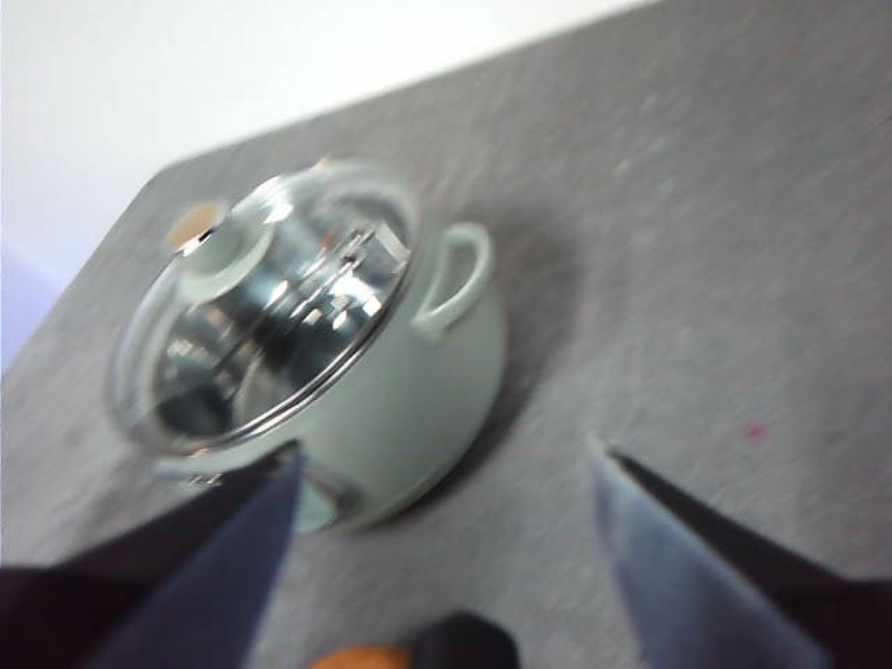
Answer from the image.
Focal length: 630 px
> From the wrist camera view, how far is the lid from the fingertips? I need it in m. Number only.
0.377
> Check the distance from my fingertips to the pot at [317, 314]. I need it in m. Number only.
0.381
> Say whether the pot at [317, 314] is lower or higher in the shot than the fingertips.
higher
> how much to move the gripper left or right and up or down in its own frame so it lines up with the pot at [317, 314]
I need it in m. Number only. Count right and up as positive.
[-0.110, -0.094]
